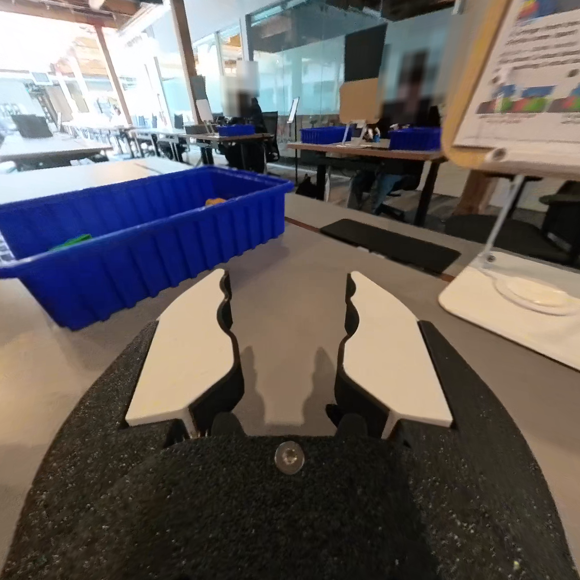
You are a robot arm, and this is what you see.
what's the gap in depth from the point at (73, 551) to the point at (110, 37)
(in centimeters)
492.6 cm
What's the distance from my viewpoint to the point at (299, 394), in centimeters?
22.0 cm
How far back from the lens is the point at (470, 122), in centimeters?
29.4 cm
